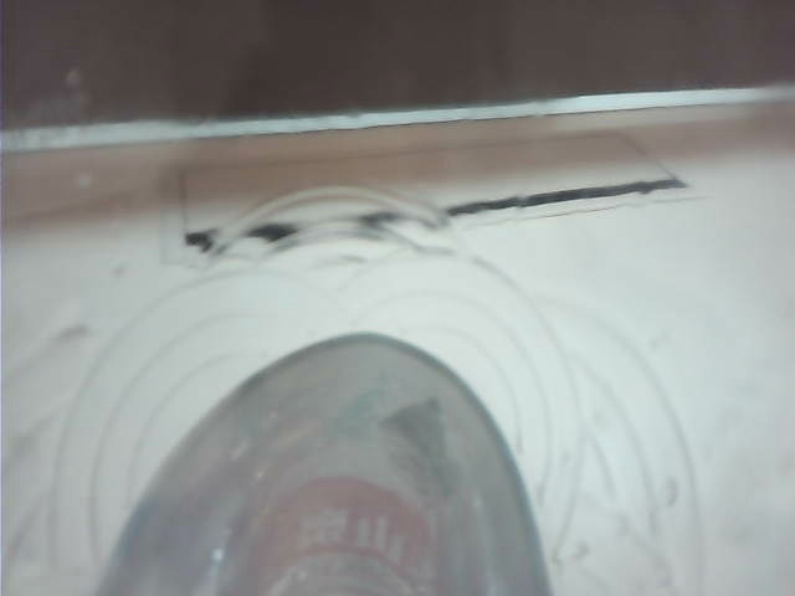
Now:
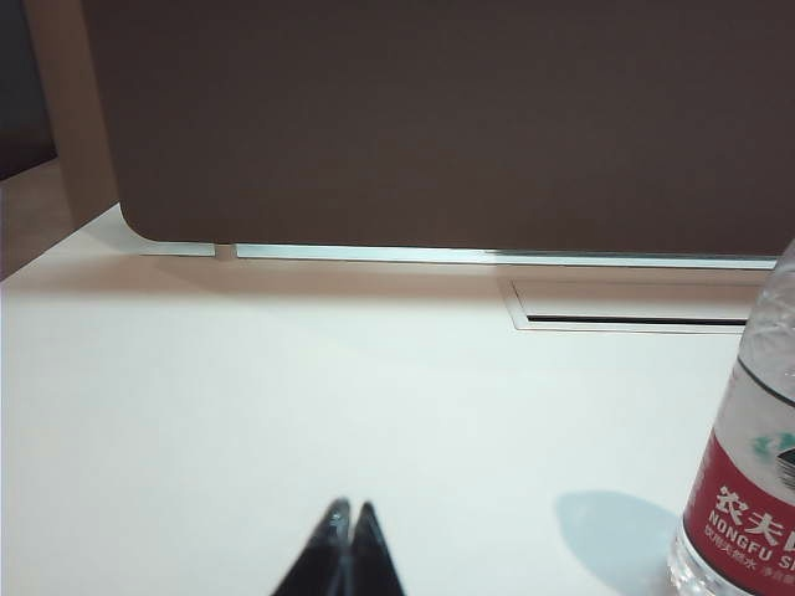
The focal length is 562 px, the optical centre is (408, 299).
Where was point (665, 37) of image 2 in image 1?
out of view
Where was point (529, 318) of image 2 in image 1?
[188, 239]
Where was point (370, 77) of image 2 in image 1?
out of view
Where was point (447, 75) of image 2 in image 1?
out of view
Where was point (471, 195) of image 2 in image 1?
[78, 32]
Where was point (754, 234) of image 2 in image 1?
[509, 73]
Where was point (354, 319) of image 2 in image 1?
out of view
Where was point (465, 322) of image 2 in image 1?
[74, 258]
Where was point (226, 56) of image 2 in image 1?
out of view
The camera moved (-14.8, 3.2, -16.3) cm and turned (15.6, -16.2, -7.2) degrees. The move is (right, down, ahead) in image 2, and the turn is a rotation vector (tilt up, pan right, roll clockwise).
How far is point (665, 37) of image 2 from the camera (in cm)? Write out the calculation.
In image 1: out of view, so can't triangulate
Depth ≈ 52.5 cm
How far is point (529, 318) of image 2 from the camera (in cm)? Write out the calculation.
In image 1: (188, 239)
Lens distortion: small
With the camera's turn undone = (188, 239) rotated by (-15.6, 16.2, 7.2) degrees = (356, 377)
Shift in x = 356 - 529 = -173 px
Pixels from centre = 356 - 408 = -52 px
Depth = (focal length · move right - pixels from centre · move ahead) / shift = (562 · (-14.8) - (-52) · (-16.3)) / (-173) = (-8317.6 - 847.6) / (-173) = -9165.2 / (-173) = 53.0 cm
